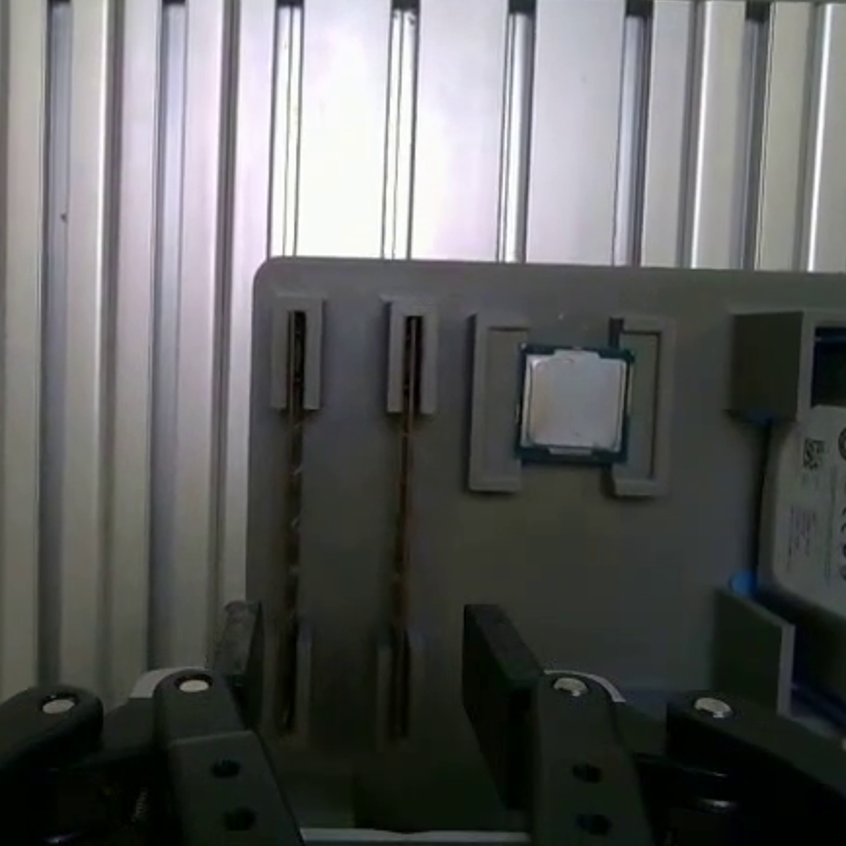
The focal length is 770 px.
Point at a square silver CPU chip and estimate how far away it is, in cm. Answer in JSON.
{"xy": [574, 388], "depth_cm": 24.5}
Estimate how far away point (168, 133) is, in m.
0.264
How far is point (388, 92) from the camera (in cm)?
26.1
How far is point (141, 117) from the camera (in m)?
0.264
